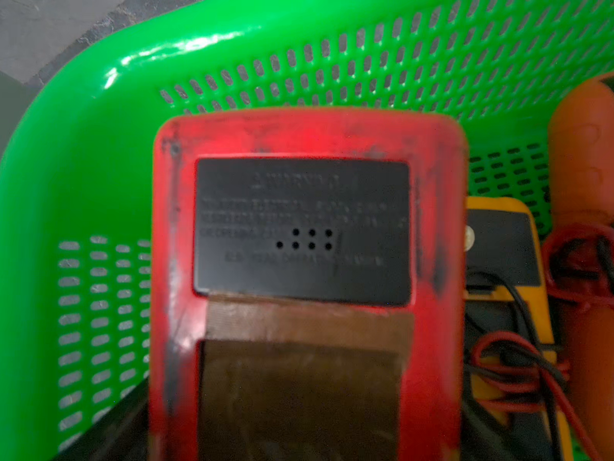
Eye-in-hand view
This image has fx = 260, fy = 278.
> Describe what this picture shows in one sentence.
A scuffed red handheld device with a black back panel and brown tape is seen over a green perforated plastic basket that also holds a yellow device and an orange one with red and black wires.
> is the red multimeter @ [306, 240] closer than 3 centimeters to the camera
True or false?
false
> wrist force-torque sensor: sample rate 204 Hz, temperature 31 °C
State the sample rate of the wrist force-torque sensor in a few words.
204 Hz
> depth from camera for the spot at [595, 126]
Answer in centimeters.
11.3
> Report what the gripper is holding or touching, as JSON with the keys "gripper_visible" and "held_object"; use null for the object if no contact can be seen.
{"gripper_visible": false, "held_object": null}
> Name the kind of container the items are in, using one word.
Basket
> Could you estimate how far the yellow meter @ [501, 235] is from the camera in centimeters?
12.8
